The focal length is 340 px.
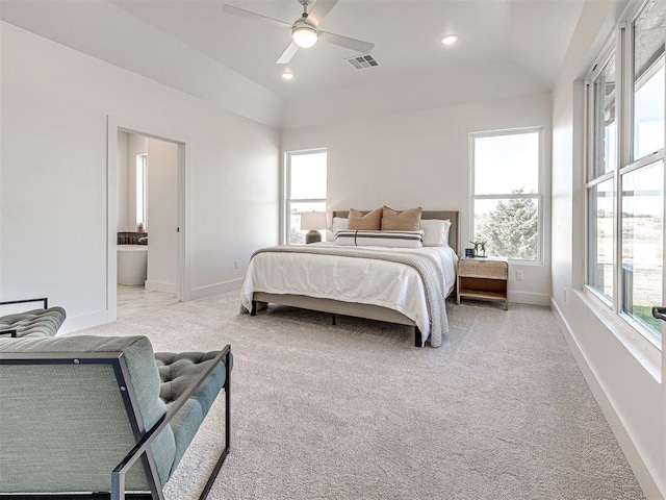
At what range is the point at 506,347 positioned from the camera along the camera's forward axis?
2.79m

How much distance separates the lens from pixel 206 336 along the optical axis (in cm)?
303

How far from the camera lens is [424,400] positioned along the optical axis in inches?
76.5

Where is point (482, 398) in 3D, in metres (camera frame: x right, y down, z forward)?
(0.86, 0.86, 1.97)

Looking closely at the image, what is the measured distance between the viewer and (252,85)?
493 centimetres

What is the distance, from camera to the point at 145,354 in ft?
2.70

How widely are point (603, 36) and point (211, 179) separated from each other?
169 inches

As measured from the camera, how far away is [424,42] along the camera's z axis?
144 inches

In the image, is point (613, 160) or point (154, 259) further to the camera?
point (154, 259)

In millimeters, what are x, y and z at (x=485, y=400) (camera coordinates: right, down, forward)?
(871, 860, 1941)

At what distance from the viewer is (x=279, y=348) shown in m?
2.75

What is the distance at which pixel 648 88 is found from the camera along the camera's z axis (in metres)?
1.60

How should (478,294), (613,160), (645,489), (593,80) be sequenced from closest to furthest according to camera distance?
(645,489) → (613,160) → (593,80) → (478,294)

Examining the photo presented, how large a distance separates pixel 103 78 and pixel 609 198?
4.46m

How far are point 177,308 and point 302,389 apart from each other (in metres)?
2.56

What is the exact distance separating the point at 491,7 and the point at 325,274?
283 cm

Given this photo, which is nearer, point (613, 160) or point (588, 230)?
point (613, 160)

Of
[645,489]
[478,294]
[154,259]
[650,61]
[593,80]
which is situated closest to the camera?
[645,489]

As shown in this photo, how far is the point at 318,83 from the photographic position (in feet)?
16.1

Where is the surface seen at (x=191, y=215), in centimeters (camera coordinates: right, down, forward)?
(-186, -46, 447)

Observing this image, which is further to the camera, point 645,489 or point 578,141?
point 578,141

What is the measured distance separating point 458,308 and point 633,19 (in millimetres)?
2973

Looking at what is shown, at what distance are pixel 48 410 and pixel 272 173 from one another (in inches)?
212
